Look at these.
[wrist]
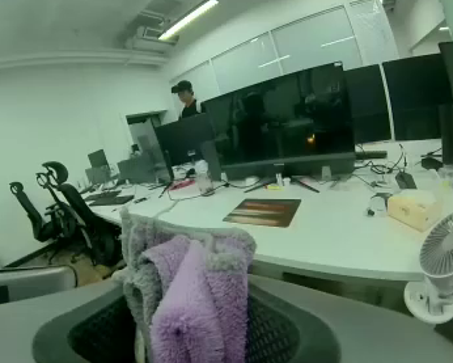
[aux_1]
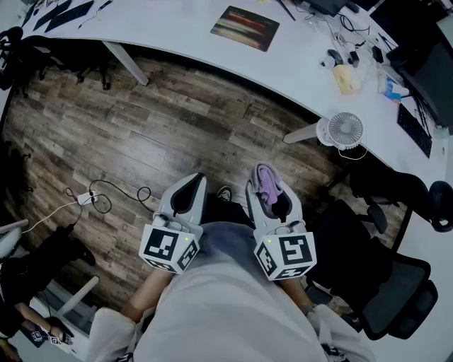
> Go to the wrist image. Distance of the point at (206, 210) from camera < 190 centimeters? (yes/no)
yes
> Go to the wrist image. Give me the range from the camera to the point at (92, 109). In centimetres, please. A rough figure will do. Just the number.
282
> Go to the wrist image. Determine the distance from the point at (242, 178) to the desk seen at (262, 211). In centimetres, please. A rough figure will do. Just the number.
45
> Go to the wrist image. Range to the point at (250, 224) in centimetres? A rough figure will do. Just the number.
66
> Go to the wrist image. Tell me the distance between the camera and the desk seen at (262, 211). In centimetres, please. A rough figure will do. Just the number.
73
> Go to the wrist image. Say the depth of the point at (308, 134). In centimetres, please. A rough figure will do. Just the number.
79
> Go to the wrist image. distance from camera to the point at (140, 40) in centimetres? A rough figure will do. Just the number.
299
